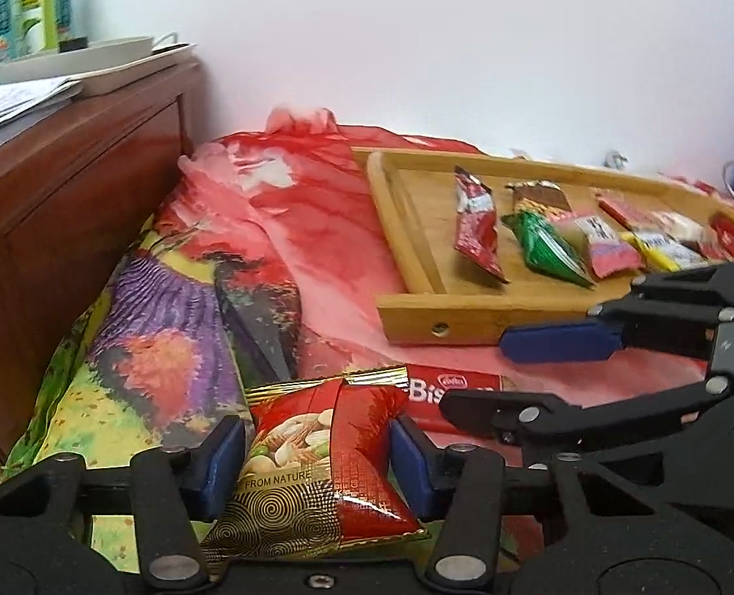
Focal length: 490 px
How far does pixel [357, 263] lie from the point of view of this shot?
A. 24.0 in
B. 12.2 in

B

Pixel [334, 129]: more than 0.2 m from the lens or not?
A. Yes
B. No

A

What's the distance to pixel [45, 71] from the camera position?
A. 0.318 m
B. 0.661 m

A

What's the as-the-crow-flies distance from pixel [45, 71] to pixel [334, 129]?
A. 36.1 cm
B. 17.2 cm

A

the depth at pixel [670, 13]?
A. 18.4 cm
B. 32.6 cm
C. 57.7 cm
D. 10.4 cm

C

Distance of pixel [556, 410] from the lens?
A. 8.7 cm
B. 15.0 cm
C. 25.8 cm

B

